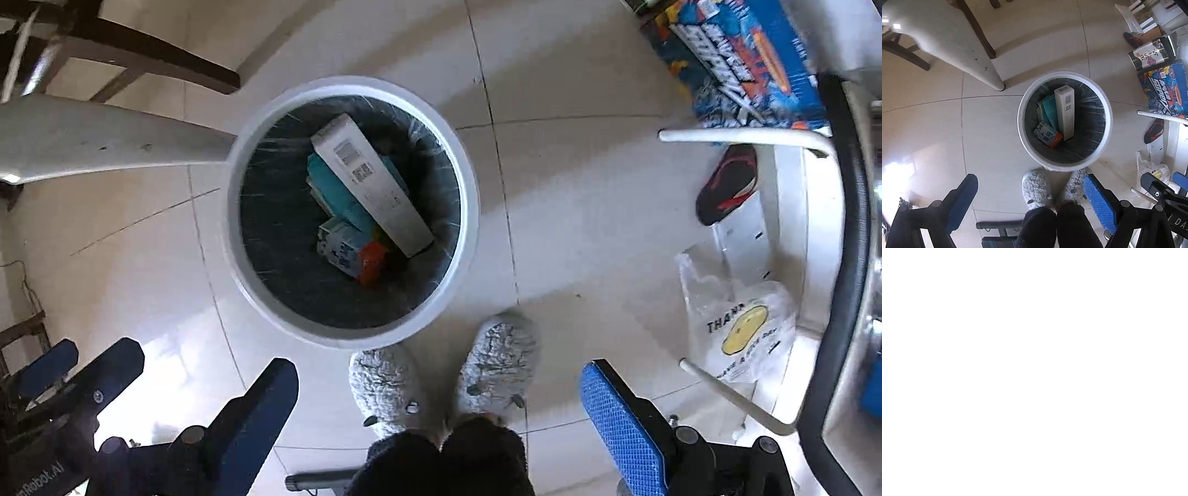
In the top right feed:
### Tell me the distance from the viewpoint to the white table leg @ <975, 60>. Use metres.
0.208 metres.

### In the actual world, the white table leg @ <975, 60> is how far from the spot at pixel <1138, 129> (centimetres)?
78.1 centimetres.

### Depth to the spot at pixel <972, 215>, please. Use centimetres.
55.2 centimetres.

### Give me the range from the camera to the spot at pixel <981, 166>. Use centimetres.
54.7 centimetres.

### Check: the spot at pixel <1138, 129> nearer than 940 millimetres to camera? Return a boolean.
True

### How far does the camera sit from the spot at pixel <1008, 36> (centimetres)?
52.7 centimetres.

